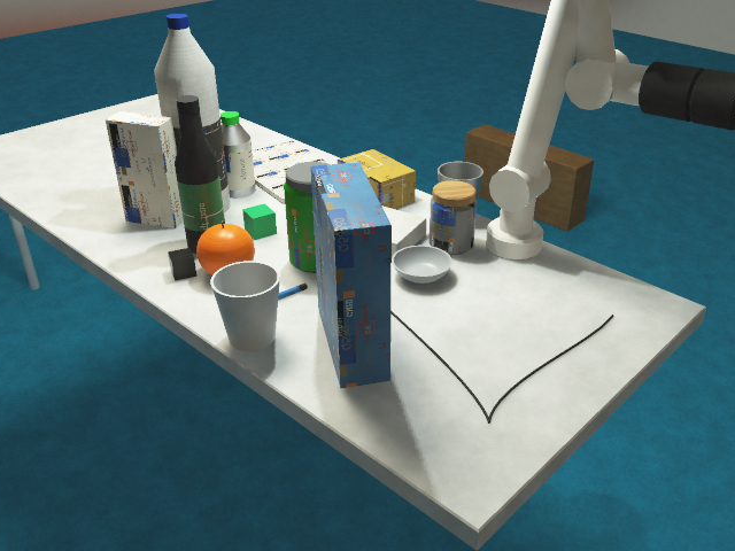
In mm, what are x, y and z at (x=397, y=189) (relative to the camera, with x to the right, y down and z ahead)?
(51, -143, 1260)

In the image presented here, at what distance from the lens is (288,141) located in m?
1.500

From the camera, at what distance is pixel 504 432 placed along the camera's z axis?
0.820 m

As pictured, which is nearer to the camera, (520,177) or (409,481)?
(409,481)

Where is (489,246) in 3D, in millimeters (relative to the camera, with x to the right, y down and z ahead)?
(187, -45, 1143)

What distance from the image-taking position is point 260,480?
179.2 centimetres

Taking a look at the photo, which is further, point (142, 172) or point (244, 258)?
point (142, 172)

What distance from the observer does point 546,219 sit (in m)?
2.845

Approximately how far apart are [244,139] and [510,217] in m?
0.468

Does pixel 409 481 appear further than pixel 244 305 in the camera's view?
No

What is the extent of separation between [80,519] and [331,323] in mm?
1113

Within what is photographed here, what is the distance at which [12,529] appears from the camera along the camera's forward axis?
169.0cm

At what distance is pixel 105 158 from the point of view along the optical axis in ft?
4.779

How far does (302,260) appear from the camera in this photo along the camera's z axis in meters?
1.090

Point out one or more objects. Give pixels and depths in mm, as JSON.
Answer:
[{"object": "bowl", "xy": [422, 263], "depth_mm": 1113}, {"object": "bottle", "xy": [238, 156], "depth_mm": 1274}, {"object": "box", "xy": [146, 168], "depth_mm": 1175}]

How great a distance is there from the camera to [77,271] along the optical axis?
8.510 feet

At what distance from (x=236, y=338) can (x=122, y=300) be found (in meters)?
1.625

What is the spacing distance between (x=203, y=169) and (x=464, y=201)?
37.4 centimetres
